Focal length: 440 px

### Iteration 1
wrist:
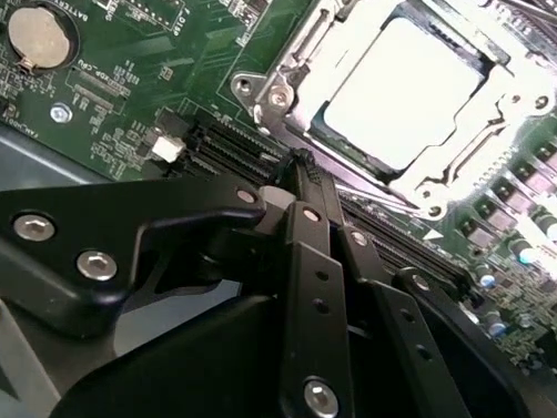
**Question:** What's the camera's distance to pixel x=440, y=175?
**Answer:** 177 millimetres


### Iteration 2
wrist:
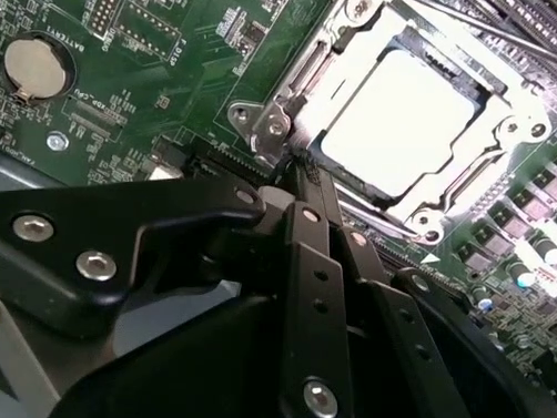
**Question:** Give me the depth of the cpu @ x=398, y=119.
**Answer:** 154 millimetres

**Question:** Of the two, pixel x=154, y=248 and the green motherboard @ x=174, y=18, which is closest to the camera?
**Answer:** Pixel x=154, y=248


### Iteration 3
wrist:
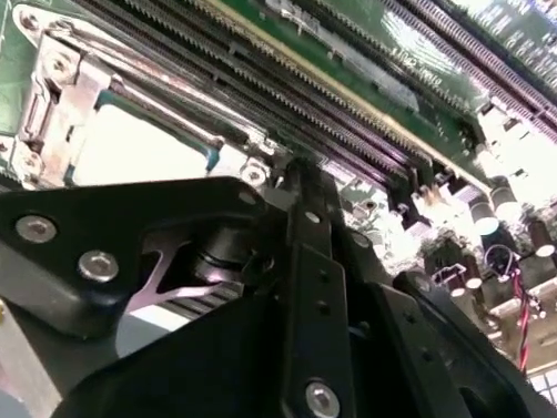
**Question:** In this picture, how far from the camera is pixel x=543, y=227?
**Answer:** 163 millimetres

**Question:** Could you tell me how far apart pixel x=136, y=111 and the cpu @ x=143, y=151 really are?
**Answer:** 14 millimetres

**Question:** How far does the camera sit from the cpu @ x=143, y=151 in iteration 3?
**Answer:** 150 millimetres

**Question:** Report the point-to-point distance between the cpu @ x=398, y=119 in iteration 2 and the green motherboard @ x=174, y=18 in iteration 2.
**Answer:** 83 millimetres

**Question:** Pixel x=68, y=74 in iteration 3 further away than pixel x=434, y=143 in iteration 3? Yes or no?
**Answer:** Yes

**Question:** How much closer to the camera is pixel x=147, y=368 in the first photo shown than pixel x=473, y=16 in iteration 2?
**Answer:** 77 millimetres

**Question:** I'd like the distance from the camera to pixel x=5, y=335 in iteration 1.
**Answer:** 72 millimetres

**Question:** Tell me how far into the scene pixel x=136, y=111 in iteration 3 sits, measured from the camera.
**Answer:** 142 millimetres

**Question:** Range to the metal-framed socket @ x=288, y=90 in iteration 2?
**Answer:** 151 millimetres

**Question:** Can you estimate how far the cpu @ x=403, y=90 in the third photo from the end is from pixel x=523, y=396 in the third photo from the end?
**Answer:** 102 millimetres

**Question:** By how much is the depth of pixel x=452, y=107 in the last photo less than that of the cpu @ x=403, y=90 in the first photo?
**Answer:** 21 millimetres

